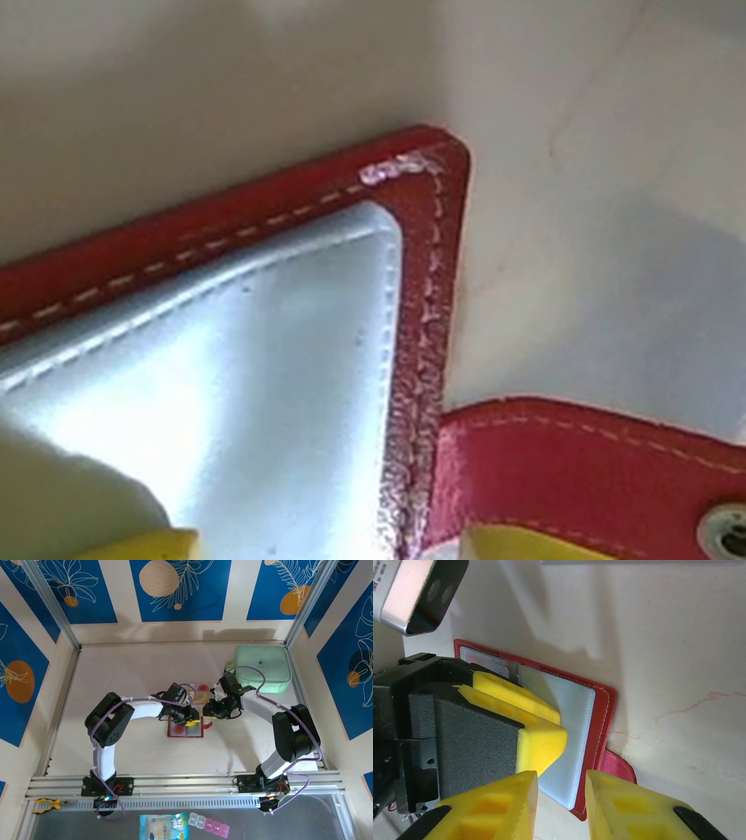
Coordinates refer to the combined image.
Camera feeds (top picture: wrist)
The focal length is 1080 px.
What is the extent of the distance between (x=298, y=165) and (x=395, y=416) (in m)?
0.035

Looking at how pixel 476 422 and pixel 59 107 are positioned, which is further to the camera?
pixel 476 422

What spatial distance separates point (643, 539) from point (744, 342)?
9.7 cm

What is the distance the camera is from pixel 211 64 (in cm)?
7.8

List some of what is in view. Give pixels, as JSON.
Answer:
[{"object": "clear pocket", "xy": [174, 400]}]

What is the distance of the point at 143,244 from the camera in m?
0.079

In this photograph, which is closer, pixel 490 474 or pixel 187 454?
pixel 187 454

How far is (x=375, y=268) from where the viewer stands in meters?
0.099

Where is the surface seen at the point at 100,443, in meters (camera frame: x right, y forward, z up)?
(-0.021, 0.082, -0.012)

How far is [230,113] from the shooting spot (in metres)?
0.081

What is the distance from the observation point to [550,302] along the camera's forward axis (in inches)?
5.51

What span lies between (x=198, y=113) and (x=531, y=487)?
7.3cm

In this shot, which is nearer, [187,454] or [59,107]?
[59,107]

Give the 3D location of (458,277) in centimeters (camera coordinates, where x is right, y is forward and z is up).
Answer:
(0.9, 11.9, 0.0)

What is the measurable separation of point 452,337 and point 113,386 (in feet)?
0.171

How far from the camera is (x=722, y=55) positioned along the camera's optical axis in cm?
14.8

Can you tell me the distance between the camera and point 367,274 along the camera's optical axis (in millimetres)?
99

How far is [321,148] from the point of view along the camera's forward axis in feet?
0.301
